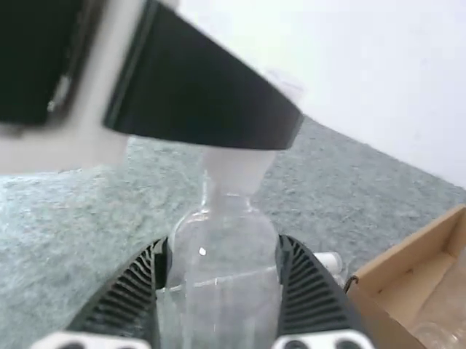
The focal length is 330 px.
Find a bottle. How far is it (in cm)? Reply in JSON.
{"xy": [222, 296], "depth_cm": 12.0}
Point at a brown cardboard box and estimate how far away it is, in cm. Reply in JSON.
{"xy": [389, 290], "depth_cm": 26.3}
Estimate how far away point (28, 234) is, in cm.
26.8
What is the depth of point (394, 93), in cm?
43.4
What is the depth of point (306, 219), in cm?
32.3
